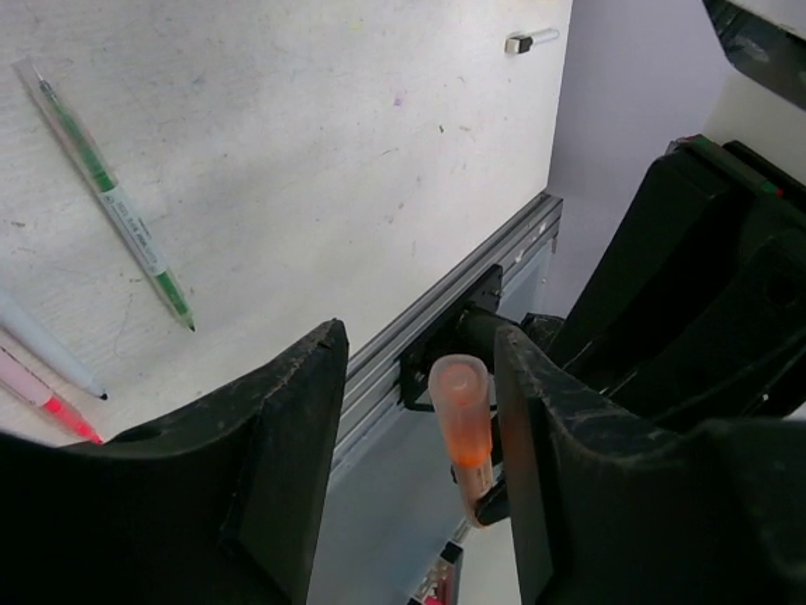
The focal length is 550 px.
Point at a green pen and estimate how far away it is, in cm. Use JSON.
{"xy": [70, 131], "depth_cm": 20.7}
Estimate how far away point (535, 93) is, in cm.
60.3
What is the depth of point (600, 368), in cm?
17.6
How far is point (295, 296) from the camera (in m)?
0.361
